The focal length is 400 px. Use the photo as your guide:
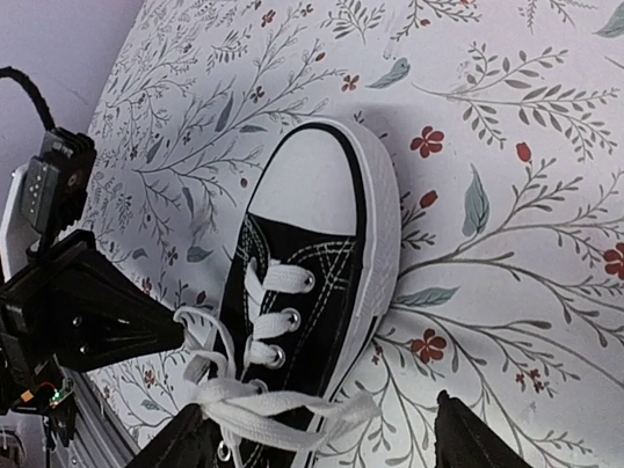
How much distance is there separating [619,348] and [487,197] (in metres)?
0.085

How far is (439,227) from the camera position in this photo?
0.171 meters

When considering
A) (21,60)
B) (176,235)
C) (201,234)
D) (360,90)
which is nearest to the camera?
(360,90)

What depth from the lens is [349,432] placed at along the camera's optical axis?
17.5 centimetres

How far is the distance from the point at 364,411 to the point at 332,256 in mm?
61

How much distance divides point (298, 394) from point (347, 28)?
21.8 centimetres

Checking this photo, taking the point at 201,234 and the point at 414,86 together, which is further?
the point at 201,234

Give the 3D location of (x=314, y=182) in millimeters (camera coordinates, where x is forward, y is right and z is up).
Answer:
(164, 1, 21)

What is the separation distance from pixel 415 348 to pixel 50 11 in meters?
0.726

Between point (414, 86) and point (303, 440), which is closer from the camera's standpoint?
point (303, 440)

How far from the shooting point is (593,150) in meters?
0.132

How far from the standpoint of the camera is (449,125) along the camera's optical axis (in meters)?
0.177

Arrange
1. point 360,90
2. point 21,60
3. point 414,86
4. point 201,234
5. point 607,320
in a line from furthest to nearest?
point 21,60, point 201,234, point 360,90, point 414,86, point 607,320

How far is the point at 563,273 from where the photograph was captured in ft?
0.435

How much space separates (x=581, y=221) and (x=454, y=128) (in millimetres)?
75

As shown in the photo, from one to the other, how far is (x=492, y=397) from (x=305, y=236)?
10.2cm

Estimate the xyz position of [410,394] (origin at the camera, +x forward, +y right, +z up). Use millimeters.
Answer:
(162, 43, -71)

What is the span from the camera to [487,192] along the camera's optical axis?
0.159 meters

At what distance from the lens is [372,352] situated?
0.178 meters

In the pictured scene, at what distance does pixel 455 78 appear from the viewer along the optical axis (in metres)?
0.179

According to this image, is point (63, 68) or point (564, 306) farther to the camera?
point (63, 68)

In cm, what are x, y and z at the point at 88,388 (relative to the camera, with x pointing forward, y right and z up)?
(36.8, -24.7, -17.3)

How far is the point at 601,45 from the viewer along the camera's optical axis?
0.132 meters
